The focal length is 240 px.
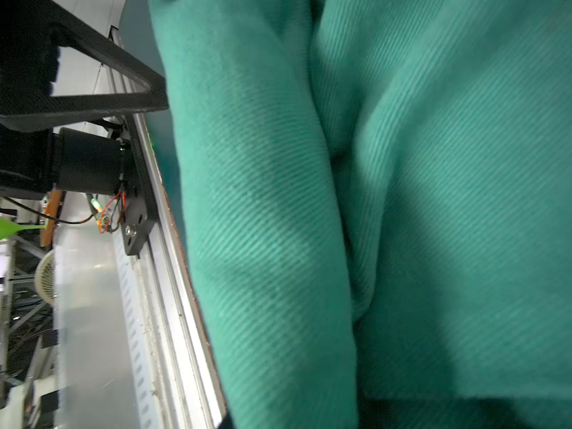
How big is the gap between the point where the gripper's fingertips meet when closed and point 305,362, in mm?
39

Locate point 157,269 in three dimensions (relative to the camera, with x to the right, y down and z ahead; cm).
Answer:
(-12.3, 4.9, 23.3)

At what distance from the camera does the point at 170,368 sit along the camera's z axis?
0.20 m

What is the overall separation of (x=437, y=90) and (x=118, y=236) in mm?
362

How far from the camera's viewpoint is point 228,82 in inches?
2.63

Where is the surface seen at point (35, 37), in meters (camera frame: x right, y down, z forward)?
(-0.123, -0.081, 0.117)

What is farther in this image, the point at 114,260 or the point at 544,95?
the point at 114,260

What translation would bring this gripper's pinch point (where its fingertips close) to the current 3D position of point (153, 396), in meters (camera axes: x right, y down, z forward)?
(-0.118, 0.100, 0.119)

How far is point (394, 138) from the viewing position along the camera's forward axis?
0.07 metres

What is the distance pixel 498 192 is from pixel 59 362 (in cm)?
71.0

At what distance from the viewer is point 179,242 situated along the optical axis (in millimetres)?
214

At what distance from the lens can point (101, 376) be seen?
31.0 cm

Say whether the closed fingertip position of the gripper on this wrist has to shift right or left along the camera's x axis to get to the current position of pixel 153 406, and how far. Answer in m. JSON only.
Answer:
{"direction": "left", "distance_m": 0.119}

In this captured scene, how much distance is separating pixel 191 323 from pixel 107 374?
8.08 inches

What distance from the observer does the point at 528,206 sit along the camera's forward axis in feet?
0.17

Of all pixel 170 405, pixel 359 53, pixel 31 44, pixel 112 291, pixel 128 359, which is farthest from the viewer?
pixel 112 291

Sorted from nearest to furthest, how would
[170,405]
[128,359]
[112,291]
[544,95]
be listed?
[544,95], [170,405], [128,359], [112,291]

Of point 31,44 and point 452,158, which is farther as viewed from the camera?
point 31,44

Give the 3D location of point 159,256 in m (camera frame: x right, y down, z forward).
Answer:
(-0.122, 0.038, 0.233)

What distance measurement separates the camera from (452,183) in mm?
60

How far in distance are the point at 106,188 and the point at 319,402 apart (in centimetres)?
29.9

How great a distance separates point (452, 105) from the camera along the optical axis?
6.0 centimetres

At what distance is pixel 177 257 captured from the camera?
0.697ft

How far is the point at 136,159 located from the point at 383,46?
27.0 centimetres

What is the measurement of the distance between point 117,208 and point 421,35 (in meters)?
0.34

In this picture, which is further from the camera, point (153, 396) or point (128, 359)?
point (128, 359)

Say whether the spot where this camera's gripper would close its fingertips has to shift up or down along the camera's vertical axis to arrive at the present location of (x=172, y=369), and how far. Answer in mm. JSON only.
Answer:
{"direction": "down", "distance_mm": 72}
